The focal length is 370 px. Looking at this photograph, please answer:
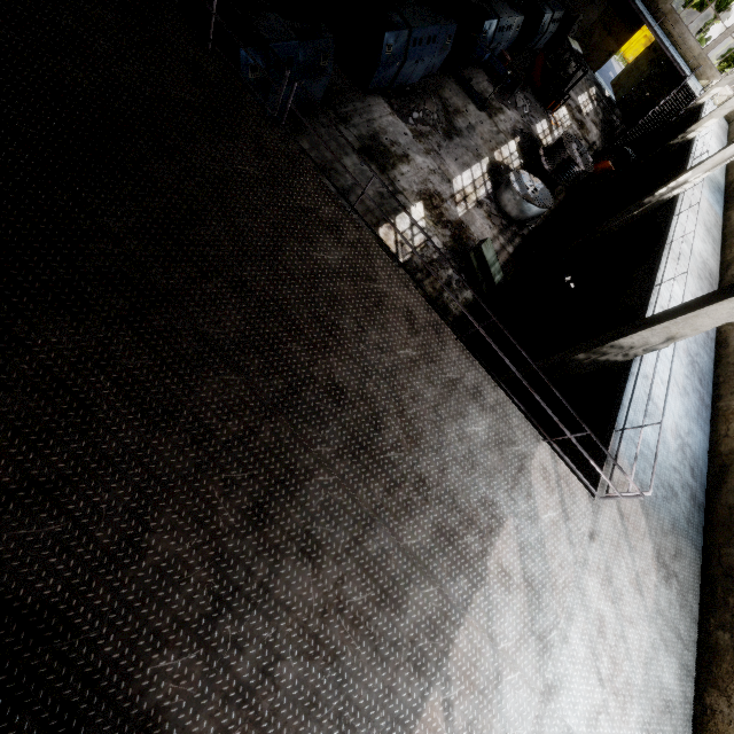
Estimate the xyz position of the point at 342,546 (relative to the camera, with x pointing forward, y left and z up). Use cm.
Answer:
(325, 22, -159)

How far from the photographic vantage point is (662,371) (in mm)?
7566

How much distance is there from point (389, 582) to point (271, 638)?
1097mm

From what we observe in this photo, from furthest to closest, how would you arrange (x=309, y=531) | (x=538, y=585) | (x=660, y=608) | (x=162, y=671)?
(x=660, y=608)
(x=538, y=585)
(x=309, y=531)
(x=162, y=671)

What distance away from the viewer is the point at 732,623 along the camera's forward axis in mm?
5098

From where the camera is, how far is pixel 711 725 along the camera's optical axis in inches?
177

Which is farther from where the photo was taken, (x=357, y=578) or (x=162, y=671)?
(x=357, y=578)

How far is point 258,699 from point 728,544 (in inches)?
289

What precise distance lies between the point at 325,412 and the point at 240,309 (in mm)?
1286

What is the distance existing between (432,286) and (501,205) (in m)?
6.03

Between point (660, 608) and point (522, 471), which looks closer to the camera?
point (522, 471)

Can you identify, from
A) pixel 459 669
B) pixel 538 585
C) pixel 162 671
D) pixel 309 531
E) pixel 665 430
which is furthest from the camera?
pixel 665 430

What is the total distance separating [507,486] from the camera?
4434 millimetres

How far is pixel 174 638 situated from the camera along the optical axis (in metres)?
2.50

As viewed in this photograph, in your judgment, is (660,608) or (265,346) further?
(660,608)

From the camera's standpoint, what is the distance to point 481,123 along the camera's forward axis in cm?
1630

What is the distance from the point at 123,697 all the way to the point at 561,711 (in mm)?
4098

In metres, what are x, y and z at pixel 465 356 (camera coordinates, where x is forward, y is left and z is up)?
(4.83, -1.29, 0.14)

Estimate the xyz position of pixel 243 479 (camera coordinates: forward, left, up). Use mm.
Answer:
(3039, 1021, -935)

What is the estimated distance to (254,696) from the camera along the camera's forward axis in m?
2.61

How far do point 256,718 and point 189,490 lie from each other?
5.40 feet

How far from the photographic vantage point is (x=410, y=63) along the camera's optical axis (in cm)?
1313

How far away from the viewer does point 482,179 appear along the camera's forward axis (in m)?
14.7
